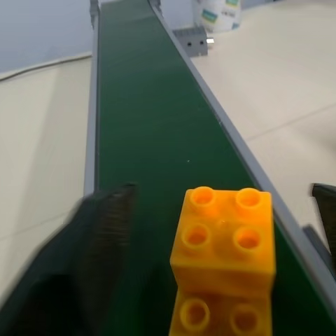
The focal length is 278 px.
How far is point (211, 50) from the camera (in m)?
0.45
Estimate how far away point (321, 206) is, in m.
0.10
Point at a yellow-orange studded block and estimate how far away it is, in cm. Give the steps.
Location: (224, 237)
Opposite edges: (222, 294), (225, 190)
Apparent size = √((225 − 222)² + (294 − 190)²) = 104 px
Real size ≈ 3.4 cm
Distance from the camera = focal length × real size ÷ apparent size = 278 × 3.4 ÷ 104 = 9.1 cm
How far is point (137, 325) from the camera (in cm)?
8.9
